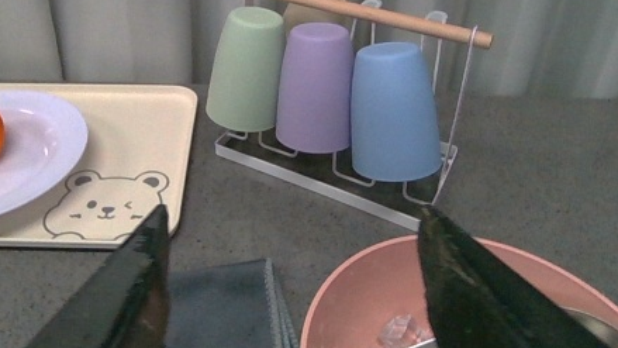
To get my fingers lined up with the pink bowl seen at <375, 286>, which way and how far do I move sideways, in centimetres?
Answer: From here, 8.3 cm right.
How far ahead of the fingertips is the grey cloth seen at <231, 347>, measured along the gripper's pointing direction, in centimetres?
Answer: Estimated 17.9 cm.
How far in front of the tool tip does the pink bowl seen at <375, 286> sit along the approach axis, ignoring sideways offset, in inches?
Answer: The pink bowl seen at <375, 286>: 7.1 in.
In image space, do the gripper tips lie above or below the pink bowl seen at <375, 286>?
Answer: In the picture, the gripper tips are above the pink bowl seen at <375, 286>.
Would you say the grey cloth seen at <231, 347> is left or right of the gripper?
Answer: My answer: left.
